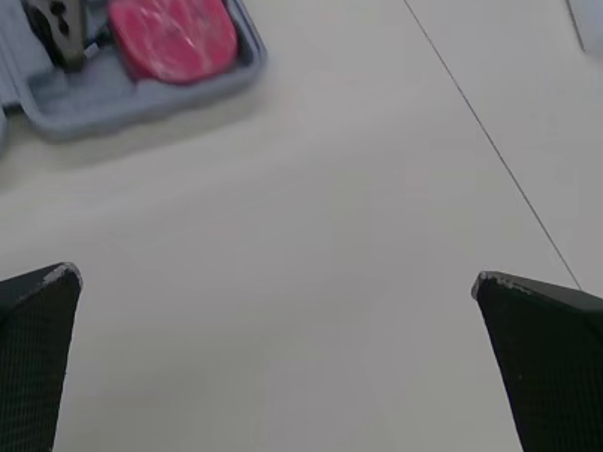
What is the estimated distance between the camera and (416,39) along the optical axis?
37.4 cm

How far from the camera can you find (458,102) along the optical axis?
367mm

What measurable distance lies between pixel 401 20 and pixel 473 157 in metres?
0.098

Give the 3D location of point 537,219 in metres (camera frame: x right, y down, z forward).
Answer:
(0.137, -0.003, 0.357)

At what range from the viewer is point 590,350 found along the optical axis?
0.075m

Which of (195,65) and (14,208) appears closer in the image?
(14,208)

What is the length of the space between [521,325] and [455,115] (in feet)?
0.945

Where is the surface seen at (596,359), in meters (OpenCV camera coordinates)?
(0.035, 0.016, 0.073)

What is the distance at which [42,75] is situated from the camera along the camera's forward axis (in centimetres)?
25.3

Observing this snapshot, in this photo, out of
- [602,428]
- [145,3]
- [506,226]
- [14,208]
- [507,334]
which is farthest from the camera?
[506,226]

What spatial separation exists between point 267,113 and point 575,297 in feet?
0.779

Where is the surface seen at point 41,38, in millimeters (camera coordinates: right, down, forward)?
(-120, -86, 261)

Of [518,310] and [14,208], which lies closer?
[518,310]

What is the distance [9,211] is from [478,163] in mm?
256

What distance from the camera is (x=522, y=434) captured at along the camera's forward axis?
0.092m

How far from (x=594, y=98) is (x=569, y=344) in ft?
1.279

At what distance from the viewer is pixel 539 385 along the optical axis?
0.284ft

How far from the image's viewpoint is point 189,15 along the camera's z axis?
0.284 m

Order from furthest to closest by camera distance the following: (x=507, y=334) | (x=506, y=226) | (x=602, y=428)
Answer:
(x=506, y=226), (x=507, y=334), (x=602, y=428)

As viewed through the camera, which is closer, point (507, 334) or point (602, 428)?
point (602, 428)

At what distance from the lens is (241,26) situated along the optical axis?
0.298 meters

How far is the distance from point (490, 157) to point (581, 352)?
29.9 cm

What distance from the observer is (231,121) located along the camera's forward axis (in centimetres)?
29.3
